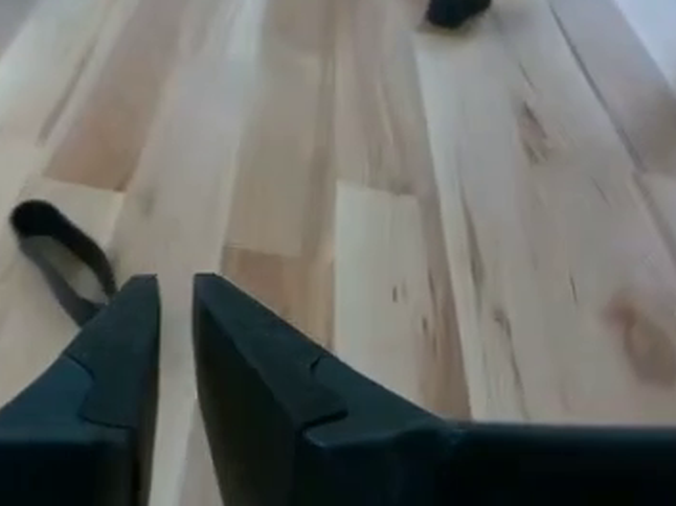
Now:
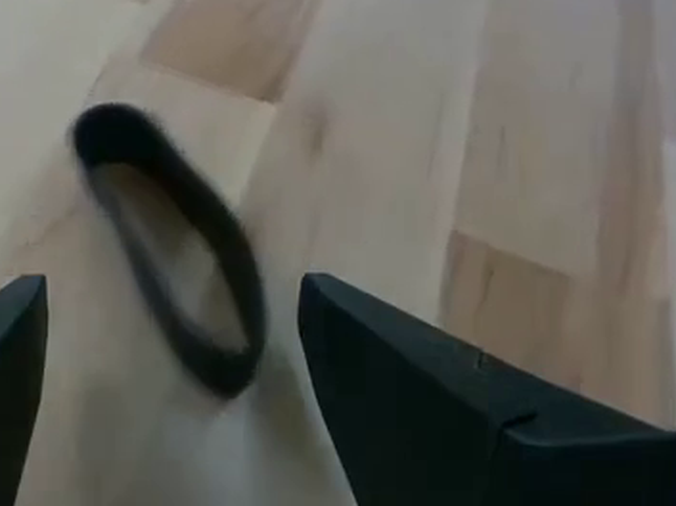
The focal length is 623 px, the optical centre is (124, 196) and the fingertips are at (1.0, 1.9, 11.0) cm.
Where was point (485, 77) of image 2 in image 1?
[244, 160]
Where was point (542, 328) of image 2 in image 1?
[270, 285]
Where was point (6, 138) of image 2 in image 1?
out of view
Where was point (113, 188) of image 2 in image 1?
[37, 248]
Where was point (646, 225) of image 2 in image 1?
[325, 223]
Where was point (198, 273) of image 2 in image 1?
[88, 284]
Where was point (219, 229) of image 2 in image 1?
[97, 262]
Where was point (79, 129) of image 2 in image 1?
[14, 215]
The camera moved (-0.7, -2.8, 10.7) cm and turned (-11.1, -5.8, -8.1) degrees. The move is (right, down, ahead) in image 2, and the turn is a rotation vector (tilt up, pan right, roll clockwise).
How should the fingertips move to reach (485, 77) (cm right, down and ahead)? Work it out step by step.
In image 1: (244, 160)
Lens distortion: small
Corrected for the turn = (244, 160) rotated by (11.1, 5.8, 8.1) degrees = (328, 57)
Shift in x = 328 − 485 = -157 px
Pixels from centre = 328 − 124 = 204 px
Depth = (focal length × move right − pixels from centre × move ahead) ÷ shift = (623 × (-0.7) − 204 × 10.7) ÷ (-157) = (-436.1 − 2182.8) ÷ (-157) = -2618.9 ÷ (-157) = 16.7 cm
Right of the camera = (x − centre x) × depth ÷ focal length = (485 − 124) × 16.7 ÷ 623 = 9.7 cm
Down from the camera = (y − centre y) × depth ÷ focal length = (77 − 196) × 16.7 ÷ 623 = -3.2 cm
Offset = (right, down, depth) − fingertips = (9.7, -3.2, 16.7) − (1.0, 1.9, 11.0) = (8.7, -5.1, 5.7) cm
Would closing now pinch that exact spot? no
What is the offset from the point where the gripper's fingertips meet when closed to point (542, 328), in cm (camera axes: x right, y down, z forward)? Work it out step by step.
In image 1: (270, 285)
Lens distortion: small
Corrected for the turn = (270, 285) rotated by (11.1, 5.8, 8.1) degrees = (330, 189)
Shift in x = 330 − 542 = -212 px
Pixels from centre = 330 − 124 = 206 px
Depth = (focal length × move right − pixels from centre × move ahead) ÷ shift = (623 × (-0.7) − 206 × 10.7) ÷ (-212) = (-436.1 − 2204.2) ÷ (-212) = -2640.3 ÷ (-212) = 12.5 cm
Right of the camera = (x − centre x) × depth ÷ focal length = (542 − 124) × 12.5 ÷ 623 = 8.4 cm
Down from the camera = (y − centre y) × depth ÷ focal length = (328 − 196) × 12.5 ÷ 623 = 2.6 cm
Offset = (right, down, depth) − fingertips = (8.4, 2.6, 12.5) − (1.0, 1.9, 11.0) = (7.4, 0.7, 1.5) cm
Would closing now pinch that exact spot? no
